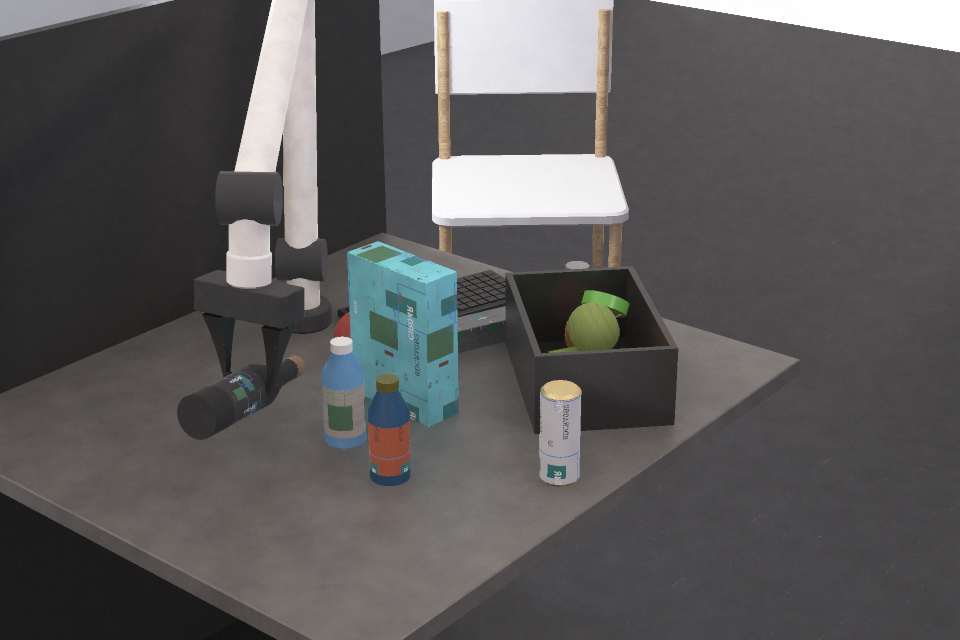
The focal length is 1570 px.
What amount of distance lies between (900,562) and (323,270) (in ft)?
4.299

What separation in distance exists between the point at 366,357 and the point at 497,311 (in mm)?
296

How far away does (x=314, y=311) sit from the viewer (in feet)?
8.209

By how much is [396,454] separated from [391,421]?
50mm

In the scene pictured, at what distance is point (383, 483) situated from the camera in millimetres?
2073

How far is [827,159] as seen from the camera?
17.170 ft

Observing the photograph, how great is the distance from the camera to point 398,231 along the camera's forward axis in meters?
4.652

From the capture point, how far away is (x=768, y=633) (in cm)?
282.8

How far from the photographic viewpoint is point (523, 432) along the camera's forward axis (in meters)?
2.206

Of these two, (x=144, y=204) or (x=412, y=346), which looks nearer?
(x=412, y=346)

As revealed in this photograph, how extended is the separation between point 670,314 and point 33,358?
209.8 cm

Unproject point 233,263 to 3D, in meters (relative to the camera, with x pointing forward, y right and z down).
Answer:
(2.010, -0.315, -0.072)

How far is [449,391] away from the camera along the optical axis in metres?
2.230

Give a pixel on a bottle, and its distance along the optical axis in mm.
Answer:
(233, 398), 2012 mm

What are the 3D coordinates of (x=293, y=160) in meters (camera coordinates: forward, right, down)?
(2.444, -0.290, -0.248)

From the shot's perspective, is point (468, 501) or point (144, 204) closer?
point (468, 501)

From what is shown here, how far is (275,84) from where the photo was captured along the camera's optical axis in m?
2.147
